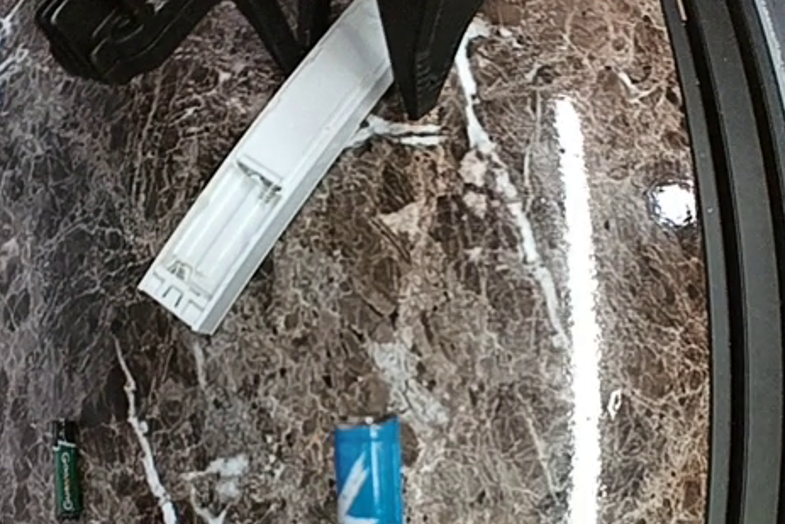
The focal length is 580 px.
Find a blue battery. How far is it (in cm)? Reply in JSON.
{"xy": [367, 445], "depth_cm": 8.4}
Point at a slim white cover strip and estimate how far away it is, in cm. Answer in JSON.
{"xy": [290, 146], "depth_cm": 20.0}
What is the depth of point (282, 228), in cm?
21.2
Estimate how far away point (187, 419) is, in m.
0.220
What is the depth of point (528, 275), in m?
0.216
